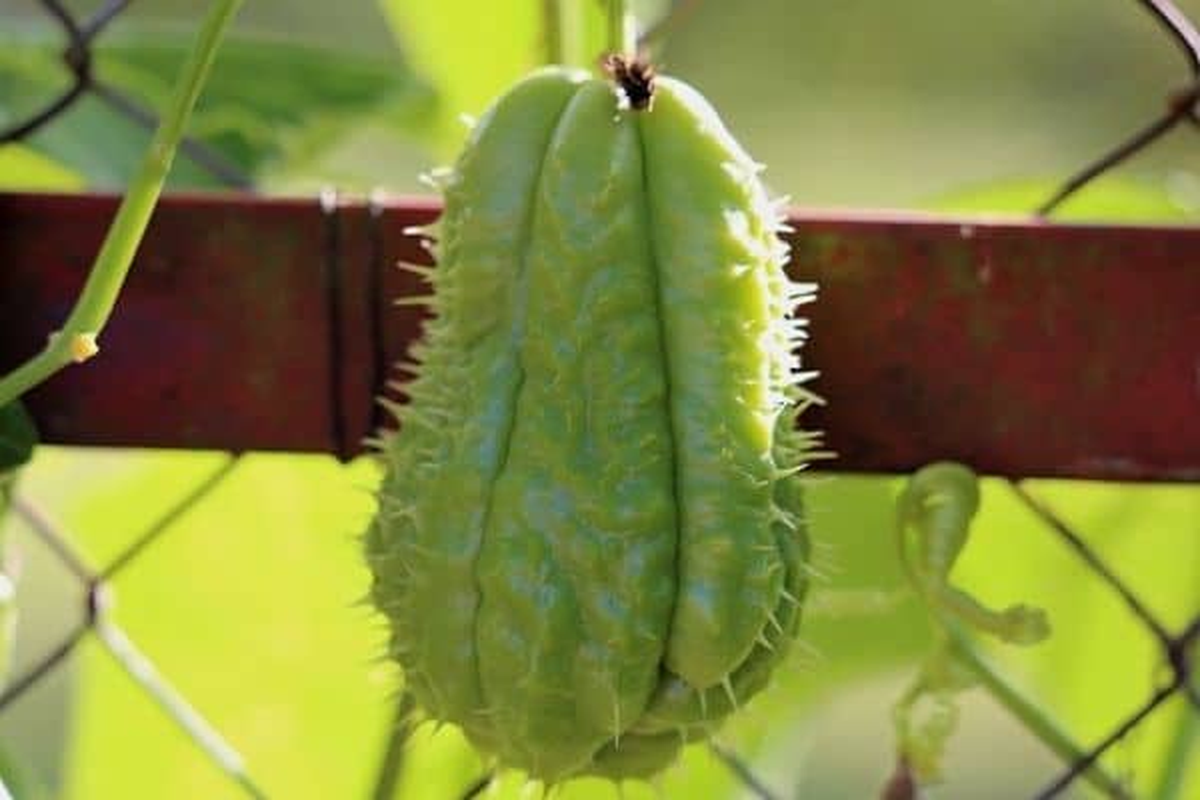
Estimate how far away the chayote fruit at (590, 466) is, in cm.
122.4
